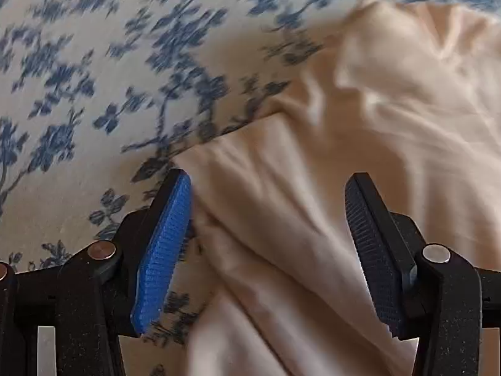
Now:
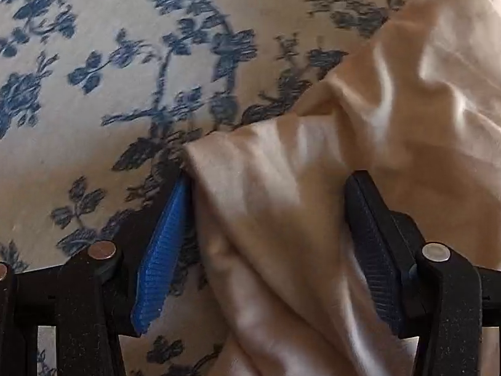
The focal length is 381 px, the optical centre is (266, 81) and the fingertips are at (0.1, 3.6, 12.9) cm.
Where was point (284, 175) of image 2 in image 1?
[240, 164]
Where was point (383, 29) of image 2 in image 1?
[311, 59]
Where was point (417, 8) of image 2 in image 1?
[334, 39]
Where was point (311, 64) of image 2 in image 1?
[267, 93]
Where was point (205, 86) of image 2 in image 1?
[193, 118]
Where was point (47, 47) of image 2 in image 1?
[74, 105]
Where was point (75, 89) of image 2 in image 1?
[100, 131]
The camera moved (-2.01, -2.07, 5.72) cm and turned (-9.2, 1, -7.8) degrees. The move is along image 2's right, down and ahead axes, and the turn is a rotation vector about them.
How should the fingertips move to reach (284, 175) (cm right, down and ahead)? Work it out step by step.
In image 1: (240, 164)
Lens distortion: small
Without the rotation = (240, 164) rotated by (9.2, -1, 7.8) degrees = (227, 97)
Parallax in y = 97 - 175 = -78 px
Pixels from centre = 97 - 81 = 16 px
Depth = (focal length × move down - pixels from centre × move ahead) / parallax = (381 × (-2.07) - 16 × 5.72) / (-78) = (-788.67 - 91.52) / (-78) = -880.19 / (-78) = 11.3 cm
Right of the camera = (x - centre x) × depth / focal length = (284 - 266) × 11.3 / 381 = 0.5 cm
Down from the camera = (y - centre y) × depth / focal length = (175 - 81) × 11.3 / 381 = 2.8 cm
Offset = (right, down, depth) - fingertips = (0.5, 2.8, 11.3) - (0.1, 3.6, 12.9) = (0.4, -0.8, -1.6) cm
Between the fingers? maybe
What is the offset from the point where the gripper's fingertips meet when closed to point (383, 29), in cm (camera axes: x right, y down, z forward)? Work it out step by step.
In image 1: (311, 59)
Lens distortion: too large to triangulate
Depth by eye ≈ 13.8 cm
Right of the camera ≈ 4.4 cm
Down from the camera ≈ -2.0 cm
Offset = (right, down, depth) - fingertips = (4.4, -2.0, 13.8) - (0.1, 3.6, 12.9) = (4.3, -5.6, 0.9) cm
Between the fingers? no
